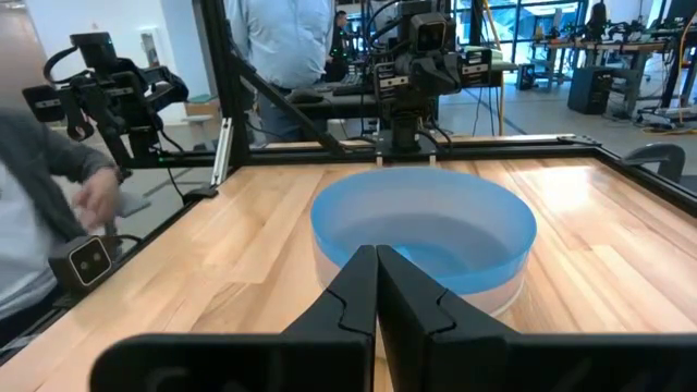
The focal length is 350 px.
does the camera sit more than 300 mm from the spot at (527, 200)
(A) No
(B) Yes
B
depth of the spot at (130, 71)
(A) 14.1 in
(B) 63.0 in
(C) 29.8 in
C
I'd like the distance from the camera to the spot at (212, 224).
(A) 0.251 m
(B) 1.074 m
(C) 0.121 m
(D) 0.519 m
D
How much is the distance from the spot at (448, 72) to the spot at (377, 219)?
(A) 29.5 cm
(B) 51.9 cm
A
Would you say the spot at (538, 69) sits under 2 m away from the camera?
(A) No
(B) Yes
A
